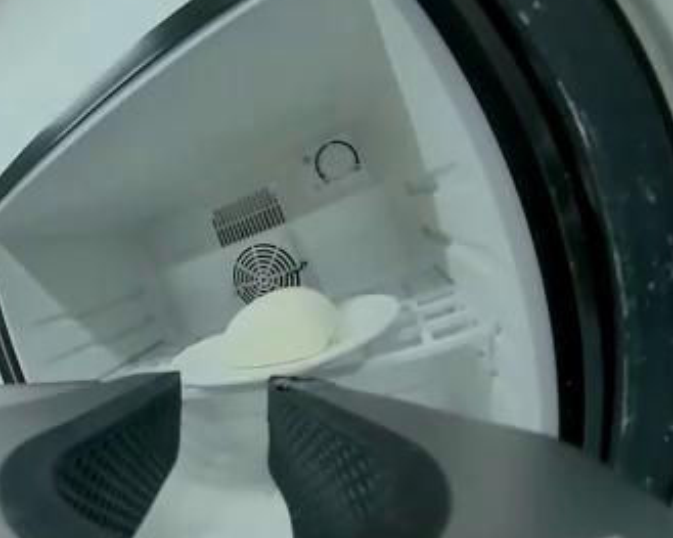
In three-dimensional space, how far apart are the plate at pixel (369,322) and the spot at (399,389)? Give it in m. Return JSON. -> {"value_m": 0.202}
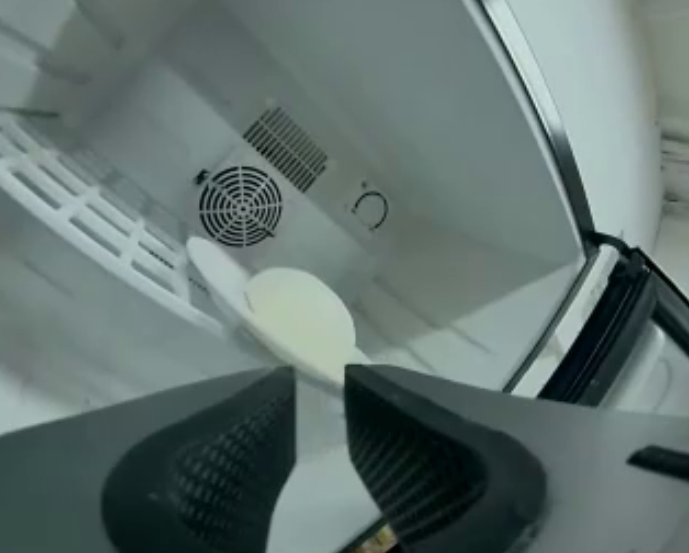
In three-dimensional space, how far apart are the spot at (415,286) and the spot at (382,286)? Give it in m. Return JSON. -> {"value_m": 0.043}
